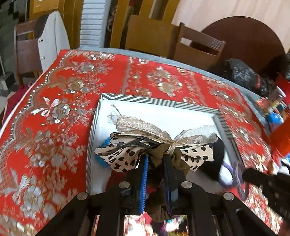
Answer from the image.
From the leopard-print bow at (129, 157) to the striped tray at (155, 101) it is 8.5in.
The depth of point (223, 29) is 32.9in.
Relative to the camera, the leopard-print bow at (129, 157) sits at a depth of 5.1in.
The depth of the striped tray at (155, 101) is 12.9in.
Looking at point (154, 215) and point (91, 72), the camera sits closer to point (154, 215).
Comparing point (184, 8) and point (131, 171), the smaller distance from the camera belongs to point (131, 171).
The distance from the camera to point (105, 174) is 8.5in.
